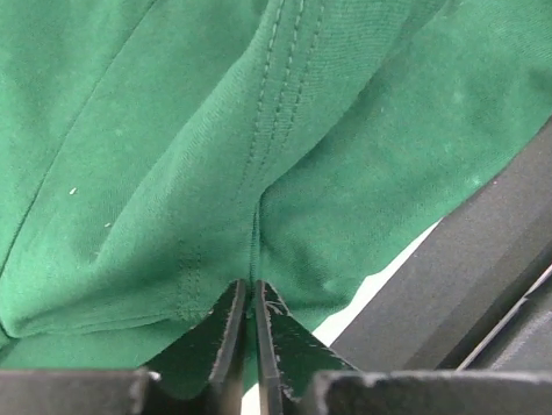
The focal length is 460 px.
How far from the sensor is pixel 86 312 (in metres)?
0.142

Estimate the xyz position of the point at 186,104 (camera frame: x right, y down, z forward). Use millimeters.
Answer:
(-31, -35, 156)

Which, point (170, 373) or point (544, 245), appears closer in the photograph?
point (170, 373)

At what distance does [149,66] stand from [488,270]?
13.6 cm

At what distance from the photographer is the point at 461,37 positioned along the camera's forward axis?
0.134m

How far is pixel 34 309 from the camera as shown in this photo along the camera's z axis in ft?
0.446

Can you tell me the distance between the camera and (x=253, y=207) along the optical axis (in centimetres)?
14.1

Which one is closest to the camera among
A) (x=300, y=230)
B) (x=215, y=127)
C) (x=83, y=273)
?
(x=215, y=127)

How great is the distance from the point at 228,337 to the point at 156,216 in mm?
34

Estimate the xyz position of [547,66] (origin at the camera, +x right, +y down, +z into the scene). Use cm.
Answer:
(7.5, -3.9, 13.2)

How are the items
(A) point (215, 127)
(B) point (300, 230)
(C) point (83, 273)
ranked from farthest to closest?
(B) point (300, 230)
(C) point (83, 273)
(A) point (215, 127)

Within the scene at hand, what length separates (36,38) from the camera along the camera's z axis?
160 millimetres

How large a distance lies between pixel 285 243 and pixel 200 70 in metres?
0.066

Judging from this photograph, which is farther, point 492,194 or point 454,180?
point 492,194

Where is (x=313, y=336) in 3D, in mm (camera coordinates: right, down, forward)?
(8, 27, 95)

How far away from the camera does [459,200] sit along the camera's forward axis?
0.465ft

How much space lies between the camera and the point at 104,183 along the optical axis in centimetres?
15.0

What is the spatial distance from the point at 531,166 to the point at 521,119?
3.0cm

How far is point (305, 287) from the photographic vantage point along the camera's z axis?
14.6 centimetres

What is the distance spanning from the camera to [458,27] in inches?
5.28

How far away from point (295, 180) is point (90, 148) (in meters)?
0.071

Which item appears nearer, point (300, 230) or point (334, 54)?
point (334, 54)
